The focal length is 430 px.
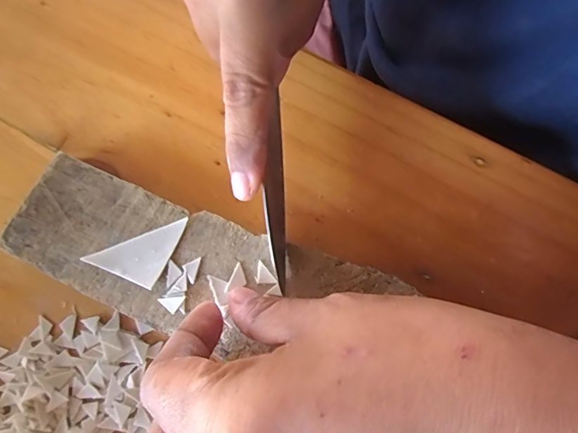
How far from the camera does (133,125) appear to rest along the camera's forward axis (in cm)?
22.0

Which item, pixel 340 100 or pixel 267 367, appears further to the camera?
pixel 340 100

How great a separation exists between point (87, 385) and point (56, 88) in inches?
5.87

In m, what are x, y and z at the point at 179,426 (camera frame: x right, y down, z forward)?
(-0.028, 0.054, 0.112)

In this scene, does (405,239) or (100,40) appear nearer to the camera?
(405,239)

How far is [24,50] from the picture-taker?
0.773 feet

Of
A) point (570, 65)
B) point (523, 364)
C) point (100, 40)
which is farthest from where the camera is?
point (100, 40)

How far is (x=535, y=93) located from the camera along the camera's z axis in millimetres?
206

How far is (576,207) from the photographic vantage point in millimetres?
201

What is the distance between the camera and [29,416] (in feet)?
0.590

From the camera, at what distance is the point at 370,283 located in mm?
182

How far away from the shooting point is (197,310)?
6.42 inches

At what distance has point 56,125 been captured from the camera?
8.72 inches

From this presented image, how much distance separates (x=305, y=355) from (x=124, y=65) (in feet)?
0.621

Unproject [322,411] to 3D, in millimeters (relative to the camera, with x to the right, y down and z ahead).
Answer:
(8, 43, 96)

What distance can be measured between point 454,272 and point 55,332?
7.15 inches

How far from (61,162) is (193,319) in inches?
4.07

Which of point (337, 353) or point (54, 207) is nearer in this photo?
point (337, 353)

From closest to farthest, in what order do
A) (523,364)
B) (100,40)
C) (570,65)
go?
(523,364), (570,65), (100,40)

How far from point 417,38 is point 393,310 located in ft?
0.713

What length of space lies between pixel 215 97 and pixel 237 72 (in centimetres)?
6.5

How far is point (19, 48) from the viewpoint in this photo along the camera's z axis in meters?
0.235

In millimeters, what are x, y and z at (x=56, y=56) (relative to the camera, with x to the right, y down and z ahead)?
(-124, -86, 234)
